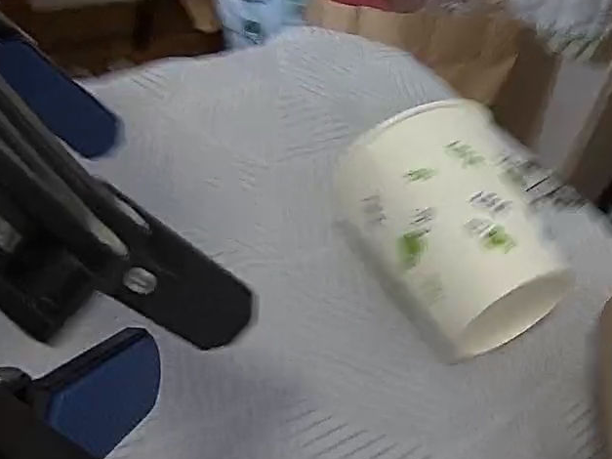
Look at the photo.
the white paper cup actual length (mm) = 99
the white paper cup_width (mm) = 61
